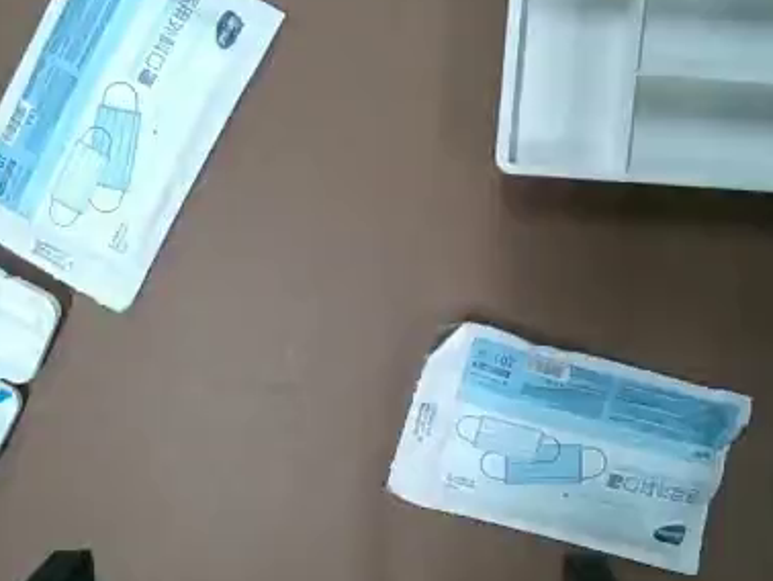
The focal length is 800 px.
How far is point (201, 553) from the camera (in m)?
0.619
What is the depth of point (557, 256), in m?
0.578
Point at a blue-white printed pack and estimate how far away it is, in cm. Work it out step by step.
Pixel: (148, 50)
Opposite edges: (20, 61), (206, 161)
Size in pixels = √((206 - 20)² + (161 - 61)²) = 211 px
Actual size ≈ 14.6 cm
Depth = focal length · actual size / size in pixels = 800 · 14.6 / 211 = 55.4 cm
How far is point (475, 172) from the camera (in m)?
0.570
